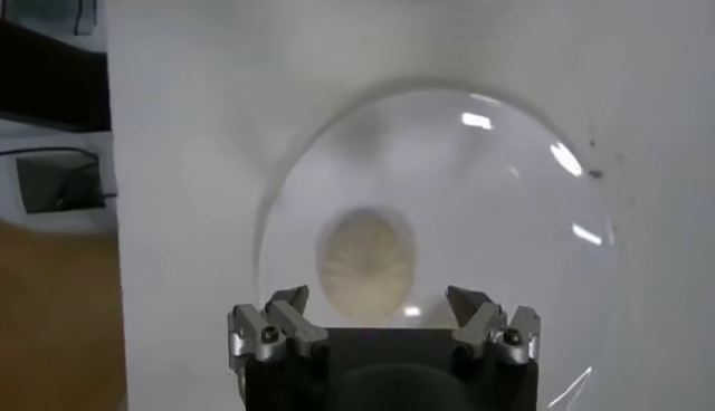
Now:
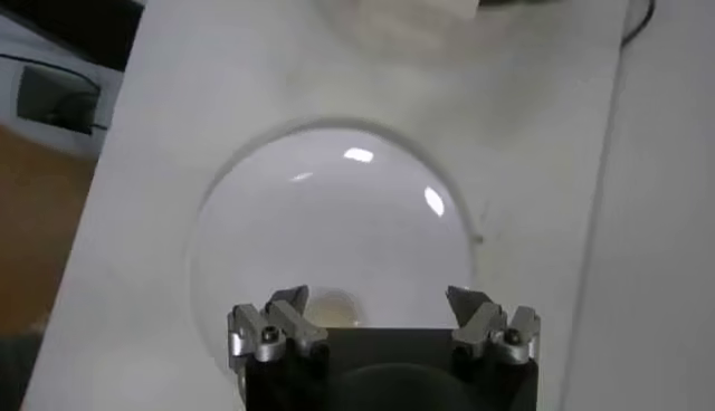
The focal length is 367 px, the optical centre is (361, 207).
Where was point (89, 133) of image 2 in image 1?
[103, 205]
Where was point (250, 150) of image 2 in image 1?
[288, 158]
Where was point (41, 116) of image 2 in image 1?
[51, 205]
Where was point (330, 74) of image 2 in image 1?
[350, 32]
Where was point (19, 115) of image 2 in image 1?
[29, 212]
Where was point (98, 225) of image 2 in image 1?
[145, 308]
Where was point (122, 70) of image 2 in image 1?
[109, 129]
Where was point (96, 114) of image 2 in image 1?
[102, 183]
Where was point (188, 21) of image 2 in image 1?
[160, 29]
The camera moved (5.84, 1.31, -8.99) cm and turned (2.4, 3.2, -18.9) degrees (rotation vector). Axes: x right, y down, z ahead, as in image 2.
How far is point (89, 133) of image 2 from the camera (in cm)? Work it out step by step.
Match in image 1: (103, 205)
Lens distortion: small
With the camera's turn undone = (103, 205) rotated by (-2.4, -3.2, 18.9) degrees = (85, 130)
Parallax in x = 85 - 89 = -4 px, too small to triangulate
Depth by eye ≈ 86.1 cm
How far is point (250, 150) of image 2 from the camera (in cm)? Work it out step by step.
Match in image 1: (288, 158)
Lens distortion: small
With the camera's turn undone = (288, 158) rotated by (-2.4, -3.2, 18.9) degrees = (285, 148)
Parallax in x = 285 - 250 = 35 px
Pixels from centre = 285 - 361 = -76 px
Depth = (focal length · move right - pixels from centre · move ahead) / parallax = (367 · 5.84 - (-76) · (-8.99)) / 35 = (2143.28 - 683.24) / 35 = 1460.04 / 35 = 41.7 cm
